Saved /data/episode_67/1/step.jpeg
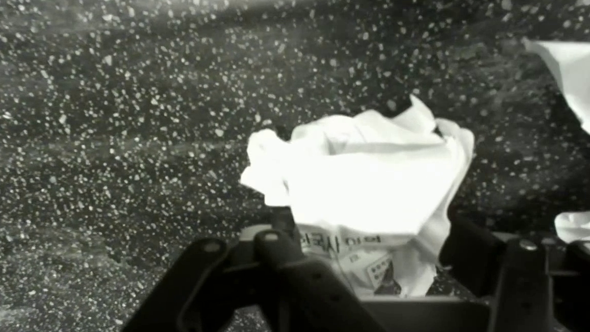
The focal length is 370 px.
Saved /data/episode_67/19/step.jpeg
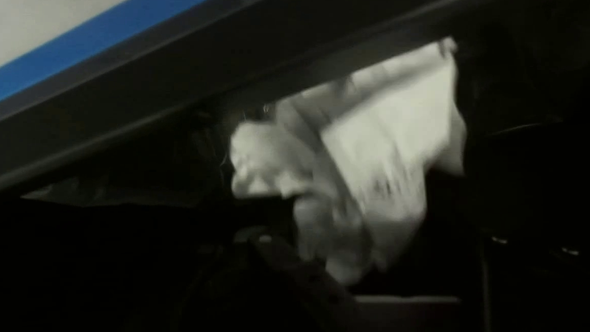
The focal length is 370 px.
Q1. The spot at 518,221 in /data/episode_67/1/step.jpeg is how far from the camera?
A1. 15.5 centimetres

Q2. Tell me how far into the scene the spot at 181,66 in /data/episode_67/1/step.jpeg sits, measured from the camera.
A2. 15.7 centimetres

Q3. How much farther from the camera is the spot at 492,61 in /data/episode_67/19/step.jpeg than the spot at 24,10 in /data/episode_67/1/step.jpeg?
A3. 24.4 centimetres

